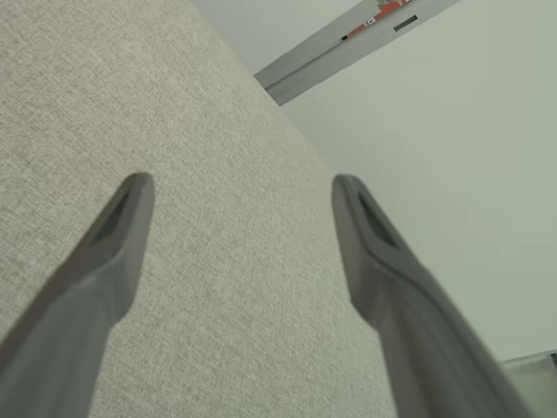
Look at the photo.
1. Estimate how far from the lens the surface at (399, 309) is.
7.5 cm
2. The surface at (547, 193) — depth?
83.7 cm
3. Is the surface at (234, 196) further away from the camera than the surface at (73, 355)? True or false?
true
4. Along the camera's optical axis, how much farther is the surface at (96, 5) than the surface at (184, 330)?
3.3 cm
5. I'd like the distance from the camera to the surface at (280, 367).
25.7 cm
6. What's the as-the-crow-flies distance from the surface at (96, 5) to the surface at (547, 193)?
84.2 cm
